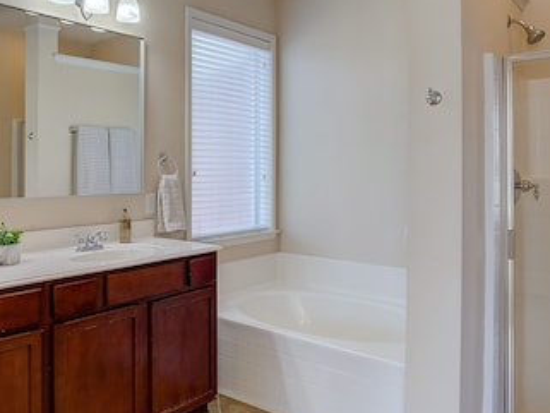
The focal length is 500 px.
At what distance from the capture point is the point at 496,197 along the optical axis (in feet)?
7.64

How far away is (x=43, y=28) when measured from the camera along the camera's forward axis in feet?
7.54

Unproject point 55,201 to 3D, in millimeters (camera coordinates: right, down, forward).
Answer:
(-1100, -27, 2414)

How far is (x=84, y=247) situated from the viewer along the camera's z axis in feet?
7.88

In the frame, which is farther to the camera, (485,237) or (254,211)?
(254,211)

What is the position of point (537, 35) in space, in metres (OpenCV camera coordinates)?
(1.36, -0.91, 2.75)

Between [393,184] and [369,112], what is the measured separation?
51 centimetres

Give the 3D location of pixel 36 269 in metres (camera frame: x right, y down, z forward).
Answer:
(-0.92, 0.24, 1.88)

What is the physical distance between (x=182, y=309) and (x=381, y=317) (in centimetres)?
144

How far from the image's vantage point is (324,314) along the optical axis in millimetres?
3513

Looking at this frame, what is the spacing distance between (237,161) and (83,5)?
5.06ft

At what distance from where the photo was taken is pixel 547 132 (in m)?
2.54

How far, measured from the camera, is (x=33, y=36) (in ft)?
7.43

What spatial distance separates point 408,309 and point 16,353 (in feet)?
5.04

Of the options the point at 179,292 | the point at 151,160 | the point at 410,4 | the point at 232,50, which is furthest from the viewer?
the point at 232,50

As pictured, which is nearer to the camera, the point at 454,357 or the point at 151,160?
the point at 454,357

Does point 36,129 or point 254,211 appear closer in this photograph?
point 36,129

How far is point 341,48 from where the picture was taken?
3.53 meters

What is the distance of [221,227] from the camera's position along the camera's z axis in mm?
3495

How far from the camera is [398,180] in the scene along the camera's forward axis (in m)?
3.37

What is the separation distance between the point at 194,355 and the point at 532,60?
209cm

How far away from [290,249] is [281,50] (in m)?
1.52

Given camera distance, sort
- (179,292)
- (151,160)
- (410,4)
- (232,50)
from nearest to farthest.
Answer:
(410,4)
(179,292)
(151,160)
(232,50)
